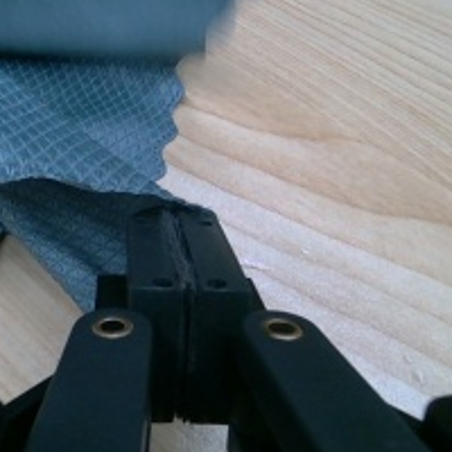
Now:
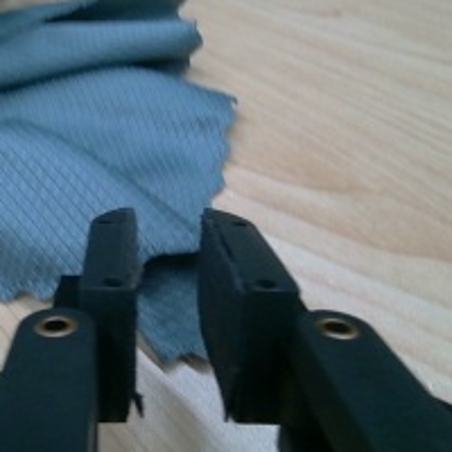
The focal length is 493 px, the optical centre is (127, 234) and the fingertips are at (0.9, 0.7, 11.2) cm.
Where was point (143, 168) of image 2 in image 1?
[88, 109]
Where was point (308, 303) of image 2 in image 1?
[277, 285]
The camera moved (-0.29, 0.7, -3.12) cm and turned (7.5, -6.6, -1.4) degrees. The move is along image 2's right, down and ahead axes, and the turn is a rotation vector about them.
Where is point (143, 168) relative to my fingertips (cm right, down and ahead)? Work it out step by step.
Same point in image 1: (88, 109)
Lens distortion: small
With the camera's turn undone = (88, 109) rotated by (-7.5, 6.6, 1.4) degrees = (147, 176)
Parallax in y = 176 - 168 = 8 px, too small to triangulate
Depth ≈ 17.1 cm
Right of the camera = (x - centre x) × depth / focal length = (143 - 127) × 17.1 / 493 = 0.6 cm
Down from the camera = (y - centre y) × depth / focal length = (168 - 234) × 17.1 / 493 = -2.3 cm
Offset = (right, down, depth) - fingertips = (0.6, -2.3, 17.1) - (0.9, 0.7, 11.2) = (-0.3, -3.0, 5.9) cm
Between the fingers? no
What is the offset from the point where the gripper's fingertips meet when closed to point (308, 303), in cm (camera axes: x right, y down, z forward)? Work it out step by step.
Same point in image 1: (277, 285)
Lens distortion: small
With the camera's turn undone = (277, 285) rotated by (-7.5, 6.6, 1.4) degrees = (344, 360)
Parallax in y = 360 - 303 = 57 px
Pixels from centre = 360 - 234 = 126 px
Depth = (focal length × move down - pixels from centre × move ahead) / parallax = (493 × 0.7 - 126 × (-3.12)) / 57 = (345.1 - (-393.12)) / 57 = 738.22 / 57 = 13.0 cm
Right of the camera = (x - centre x) × depth / focal length = (308 - 127) × 13.0 / 493 = 4.8 cm
Down from the camera = (y - centre y) × depth / focal length = (303 - 234) × 13.0 / 493 = 1.8 cm
Offset = (right, down, depth) - fingertips = (4.8, 1.8, 13.0) - (0.9, 0.7, 11.2) = (3.9, 1.1, 1.8) cm
Between the fingers? maybe
